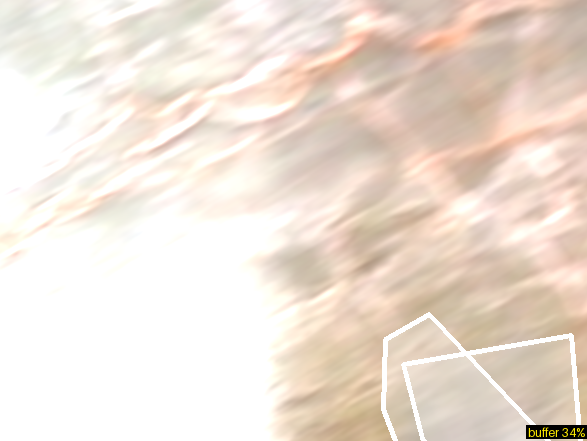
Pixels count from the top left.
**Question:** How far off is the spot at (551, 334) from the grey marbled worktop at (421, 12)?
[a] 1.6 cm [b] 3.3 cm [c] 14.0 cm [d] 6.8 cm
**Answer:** b

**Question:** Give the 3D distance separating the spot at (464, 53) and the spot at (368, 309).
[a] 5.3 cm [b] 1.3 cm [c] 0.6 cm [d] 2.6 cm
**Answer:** d

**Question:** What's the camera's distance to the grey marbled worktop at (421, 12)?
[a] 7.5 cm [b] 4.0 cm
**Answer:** a

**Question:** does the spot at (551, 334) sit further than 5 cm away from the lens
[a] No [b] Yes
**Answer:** b

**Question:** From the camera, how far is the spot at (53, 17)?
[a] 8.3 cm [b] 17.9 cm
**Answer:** a

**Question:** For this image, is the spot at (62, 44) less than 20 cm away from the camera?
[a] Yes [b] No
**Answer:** a

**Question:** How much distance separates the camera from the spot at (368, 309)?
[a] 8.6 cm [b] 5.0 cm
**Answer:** a

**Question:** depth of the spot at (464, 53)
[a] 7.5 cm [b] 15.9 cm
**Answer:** a

